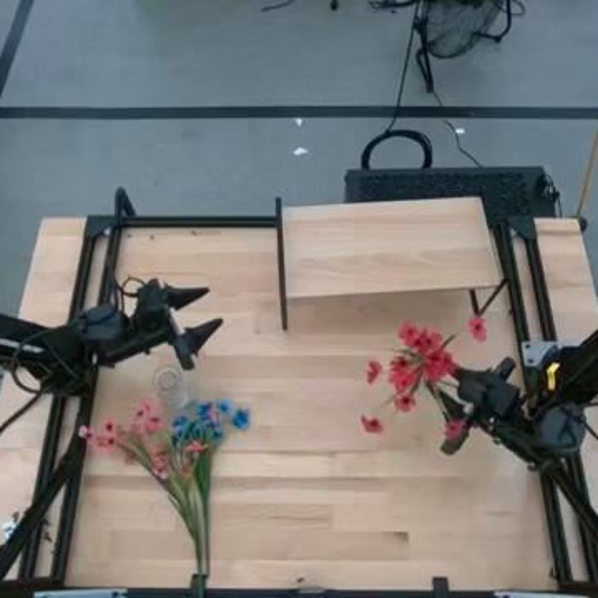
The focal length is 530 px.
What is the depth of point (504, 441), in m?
0.788
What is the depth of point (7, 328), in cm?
78.5
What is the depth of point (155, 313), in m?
0.851
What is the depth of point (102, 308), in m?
0.824
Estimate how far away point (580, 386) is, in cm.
75.5
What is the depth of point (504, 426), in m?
0.734
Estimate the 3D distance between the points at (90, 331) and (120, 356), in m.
0.096
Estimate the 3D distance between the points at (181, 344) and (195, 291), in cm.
12.4
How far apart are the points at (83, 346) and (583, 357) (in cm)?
80.7
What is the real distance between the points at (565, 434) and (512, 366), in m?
0.146
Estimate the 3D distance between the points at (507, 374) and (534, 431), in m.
0.101
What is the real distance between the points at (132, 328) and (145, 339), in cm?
2.9
